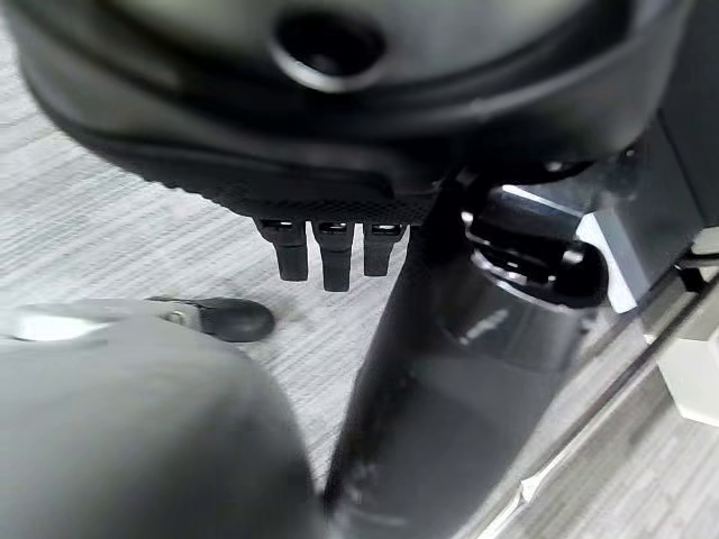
<question>From the point at (517, 358), how far is the point at (369, 198)? (in mm) Number only.</question>
<answer>44</answer>
<question>What's the depth to the point at (3, 305)? (in mm) Number only.</question>
<answer>485</answer>
<question>what depth is the point at (471, 473) at
(in mm) Number only.</question>
<answer>82</answer>
